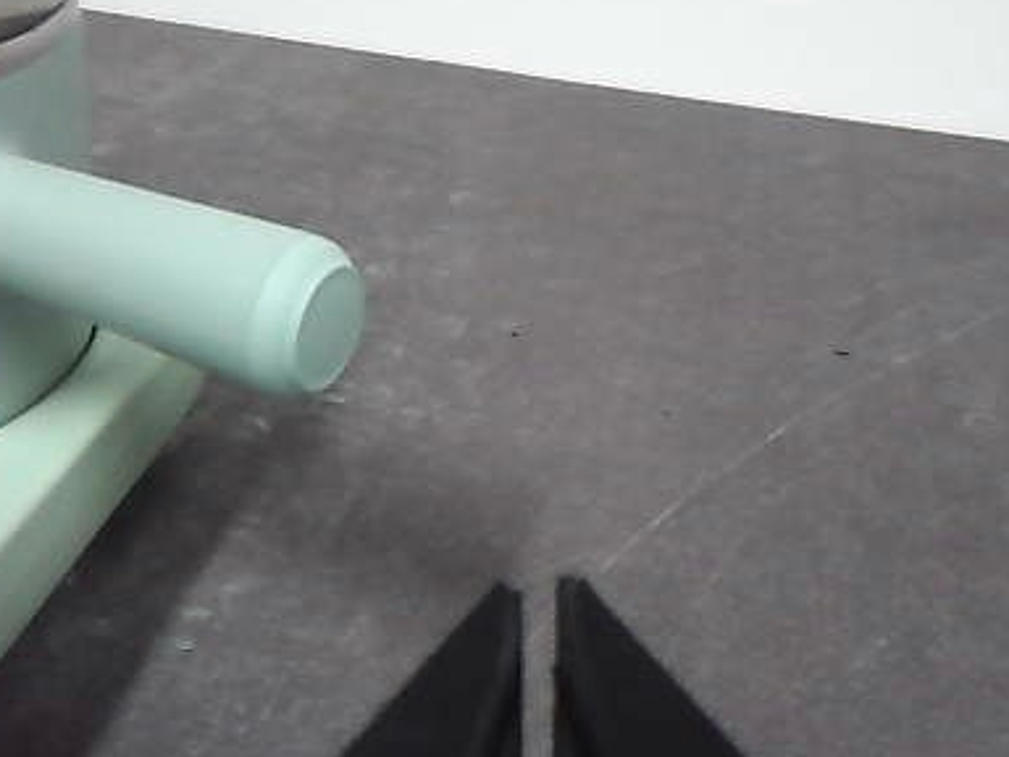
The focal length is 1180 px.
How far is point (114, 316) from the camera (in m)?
0.229
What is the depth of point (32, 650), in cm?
28.9
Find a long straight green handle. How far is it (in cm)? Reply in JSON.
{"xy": [240, 295], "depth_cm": 21.5}
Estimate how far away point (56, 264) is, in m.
0.232
